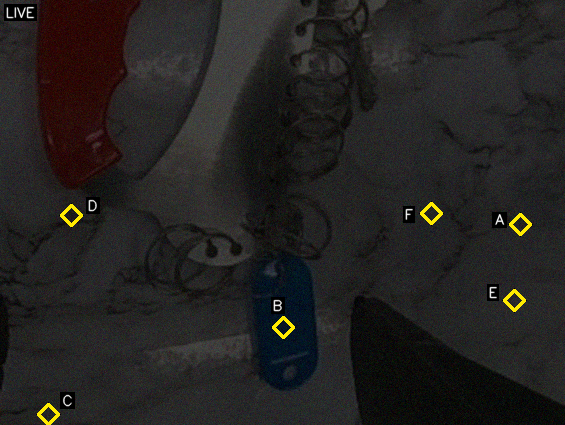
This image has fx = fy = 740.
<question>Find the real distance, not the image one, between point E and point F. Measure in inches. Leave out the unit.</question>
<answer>2.1</answer>
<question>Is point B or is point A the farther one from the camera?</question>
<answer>point A</answer>
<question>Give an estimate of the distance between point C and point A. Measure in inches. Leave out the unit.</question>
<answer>7.5</answer>
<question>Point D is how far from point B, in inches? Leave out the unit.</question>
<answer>3.2</answer>
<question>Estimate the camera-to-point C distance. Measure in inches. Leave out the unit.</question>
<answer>9.0</answer>
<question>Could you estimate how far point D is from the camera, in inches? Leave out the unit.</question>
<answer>8.9</answer>
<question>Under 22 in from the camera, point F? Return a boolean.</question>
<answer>true</answer>
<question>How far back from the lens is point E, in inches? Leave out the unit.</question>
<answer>11.9</answer>
